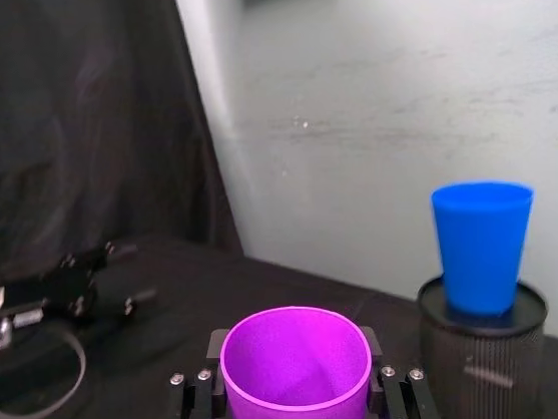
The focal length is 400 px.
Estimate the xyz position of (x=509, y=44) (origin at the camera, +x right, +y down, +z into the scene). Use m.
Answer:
(0.338, -0.242, 0.590)

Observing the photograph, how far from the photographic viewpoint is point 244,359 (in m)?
0.157

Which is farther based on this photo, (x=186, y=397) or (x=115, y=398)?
(x=115, y=398)

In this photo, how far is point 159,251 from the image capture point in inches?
30.51

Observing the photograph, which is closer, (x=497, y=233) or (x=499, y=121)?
(x=497, y=233)

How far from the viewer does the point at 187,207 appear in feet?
3.166

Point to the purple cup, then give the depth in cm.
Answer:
(294, 358), 16.6 cm

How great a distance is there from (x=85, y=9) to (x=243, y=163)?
491 mm

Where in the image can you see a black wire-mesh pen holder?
(484, 369)

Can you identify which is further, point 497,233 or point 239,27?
point 239,27

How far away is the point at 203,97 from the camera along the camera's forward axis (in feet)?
3.446

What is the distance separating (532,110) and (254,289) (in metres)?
0.488

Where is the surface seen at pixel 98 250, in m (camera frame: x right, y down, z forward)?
(-0.195, 0.044, 0.419)

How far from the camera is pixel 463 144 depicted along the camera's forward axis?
26.61 inches

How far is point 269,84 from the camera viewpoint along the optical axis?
90.5 cm

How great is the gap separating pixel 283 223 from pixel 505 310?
0.762 metres

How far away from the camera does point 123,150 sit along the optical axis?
852 mm

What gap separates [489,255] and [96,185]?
30.62 inches

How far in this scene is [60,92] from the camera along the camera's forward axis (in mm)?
768
